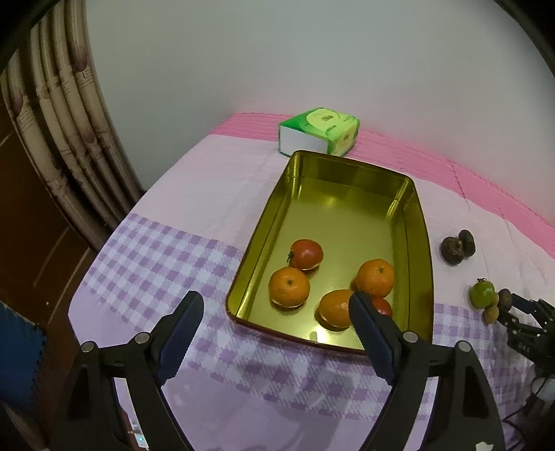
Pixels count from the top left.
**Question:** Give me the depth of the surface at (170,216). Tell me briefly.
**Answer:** Approximately 27.6cm.

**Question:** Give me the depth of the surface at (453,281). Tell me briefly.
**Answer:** Approximately 20.5cm.

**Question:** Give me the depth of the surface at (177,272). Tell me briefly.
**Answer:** Approximately 22.3cm.

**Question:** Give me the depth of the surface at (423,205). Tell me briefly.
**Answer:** Approximately 28.7cm.

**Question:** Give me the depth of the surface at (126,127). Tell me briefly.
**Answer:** Approximately 65.8cm.

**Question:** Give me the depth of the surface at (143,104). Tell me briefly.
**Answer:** Approximately 55.1cm.

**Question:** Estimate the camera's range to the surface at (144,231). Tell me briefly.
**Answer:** Close to 26.0cm.

